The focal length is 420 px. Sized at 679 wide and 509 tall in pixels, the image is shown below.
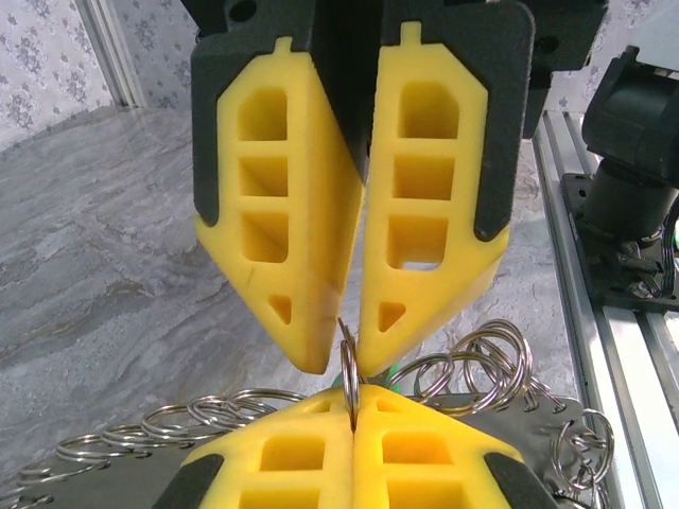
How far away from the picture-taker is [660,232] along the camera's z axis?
14.08 inches

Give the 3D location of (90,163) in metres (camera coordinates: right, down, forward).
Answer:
(-0.335, -0.121, 0.545)

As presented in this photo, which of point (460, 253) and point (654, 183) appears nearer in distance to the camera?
point (460, 253)

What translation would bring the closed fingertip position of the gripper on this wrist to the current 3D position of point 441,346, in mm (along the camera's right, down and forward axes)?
(67, 29, 201)

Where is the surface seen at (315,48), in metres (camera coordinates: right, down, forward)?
(-0.006, -0.041, 0.082)

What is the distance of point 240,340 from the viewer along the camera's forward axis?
1.004ft

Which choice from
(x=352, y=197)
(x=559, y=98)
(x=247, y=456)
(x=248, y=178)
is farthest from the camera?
(x=559, y=98)

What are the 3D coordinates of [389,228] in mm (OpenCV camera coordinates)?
(8, -5, 78)

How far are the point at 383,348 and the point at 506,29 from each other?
6.0cm

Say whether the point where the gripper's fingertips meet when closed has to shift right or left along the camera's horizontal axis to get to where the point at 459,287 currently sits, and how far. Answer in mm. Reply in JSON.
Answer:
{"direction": "right", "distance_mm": 19}

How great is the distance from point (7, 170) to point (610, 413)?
70.1cm

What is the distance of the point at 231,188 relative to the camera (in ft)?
0.27

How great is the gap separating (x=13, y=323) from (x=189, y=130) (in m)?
0.38

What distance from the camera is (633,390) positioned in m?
0.26

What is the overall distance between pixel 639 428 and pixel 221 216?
278mm

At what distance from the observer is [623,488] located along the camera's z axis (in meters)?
0.22

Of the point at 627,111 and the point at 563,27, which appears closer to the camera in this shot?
the point at 563,27

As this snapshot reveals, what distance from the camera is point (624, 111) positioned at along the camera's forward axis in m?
0.30

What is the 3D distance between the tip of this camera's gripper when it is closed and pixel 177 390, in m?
0.22

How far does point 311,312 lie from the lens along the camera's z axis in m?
0.08

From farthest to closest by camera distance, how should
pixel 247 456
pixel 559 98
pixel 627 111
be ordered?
pixel 559 98 → pixel 627 111 → pixel 247 456

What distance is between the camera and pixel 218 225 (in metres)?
0.09

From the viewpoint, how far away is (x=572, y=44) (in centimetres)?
9.7

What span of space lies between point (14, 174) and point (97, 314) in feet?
1.10

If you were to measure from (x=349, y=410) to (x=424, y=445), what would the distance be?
15 millimetres

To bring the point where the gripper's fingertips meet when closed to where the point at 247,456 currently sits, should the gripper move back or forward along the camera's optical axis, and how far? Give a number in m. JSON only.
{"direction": "back", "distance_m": 0.029}

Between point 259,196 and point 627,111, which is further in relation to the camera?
point 627,111
